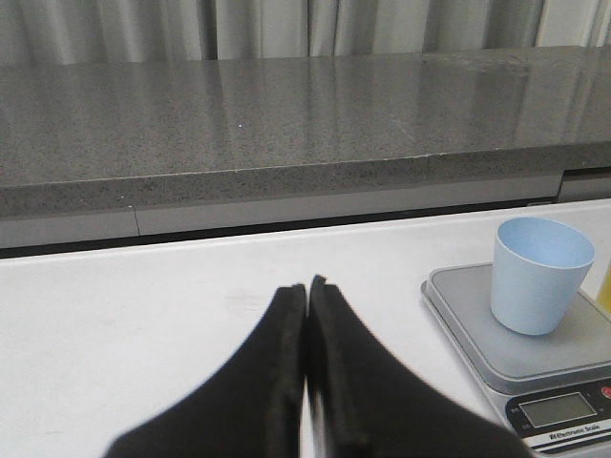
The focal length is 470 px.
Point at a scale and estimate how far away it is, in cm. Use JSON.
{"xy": [546, 384], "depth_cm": 37.3}
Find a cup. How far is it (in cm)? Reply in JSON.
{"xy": [522, 307], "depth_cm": 39.1}
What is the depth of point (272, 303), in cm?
11.0
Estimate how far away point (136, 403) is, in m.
0.39
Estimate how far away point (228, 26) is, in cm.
109.0
